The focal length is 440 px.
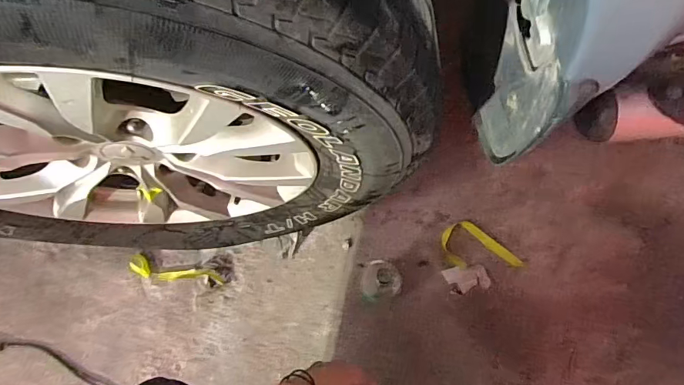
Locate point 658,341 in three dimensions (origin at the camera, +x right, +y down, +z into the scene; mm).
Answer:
(605, 284, 831)

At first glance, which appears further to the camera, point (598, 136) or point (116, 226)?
point (116, 226)

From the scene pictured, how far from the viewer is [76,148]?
53.3 cm

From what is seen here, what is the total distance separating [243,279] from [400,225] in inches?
12.94

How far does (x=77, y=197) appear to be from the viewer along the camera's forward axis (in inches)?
24.72

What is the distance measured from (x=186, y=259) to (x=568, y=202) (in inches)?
31.04

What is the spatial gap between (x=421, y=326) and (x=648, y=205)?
1.805 feet

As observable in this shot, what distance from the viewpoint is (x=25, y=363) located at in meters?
0.82

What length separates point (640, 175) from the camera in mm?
921

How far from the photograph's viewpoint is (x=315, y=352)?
0.80 m

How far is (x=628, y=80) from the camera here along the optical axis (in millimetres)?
518

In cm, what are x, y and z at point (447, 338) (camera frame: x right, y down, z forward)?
(19.6, 27.1, 80.8)

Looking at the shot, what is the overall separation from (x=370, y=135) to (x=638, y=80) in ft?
1.14

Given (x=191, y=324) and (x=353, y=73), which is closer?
(x=353, y=73)

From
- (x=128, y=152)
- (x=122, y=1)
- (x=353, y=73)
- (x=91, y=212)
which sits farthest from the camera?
(x=91, y=212)

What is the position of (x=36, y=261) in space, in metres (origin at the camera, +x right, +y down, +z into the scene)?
(-0.613, 0.138, 0.875)

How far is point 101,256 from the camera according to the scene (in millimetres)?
859

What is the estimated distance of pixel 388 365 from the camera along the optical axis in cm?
78.9

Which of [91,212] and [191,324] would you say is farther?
[191,324]

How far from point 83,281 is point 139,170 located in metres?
0.43

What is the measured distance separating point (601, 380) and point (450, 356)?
28.3cm

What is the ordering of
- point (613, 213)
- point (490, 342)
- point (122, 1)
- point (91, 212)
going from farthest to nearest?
point (613, 213), point (490, 342), point (91, 212), point (122, 1)

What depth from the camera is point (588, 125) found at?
1.804 feet
